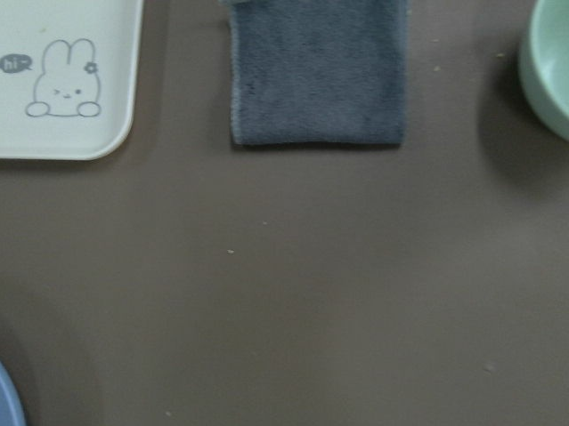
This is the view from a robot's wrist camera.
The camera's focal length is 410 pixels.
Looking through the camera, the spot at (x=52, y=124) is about 31.9 cm away.
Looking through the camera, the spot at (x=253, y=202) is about 30.0 cm away.
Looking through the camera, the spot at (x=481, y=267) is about 28.1 cm away.
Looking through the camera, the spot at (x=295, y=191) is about 29.8 cm away.
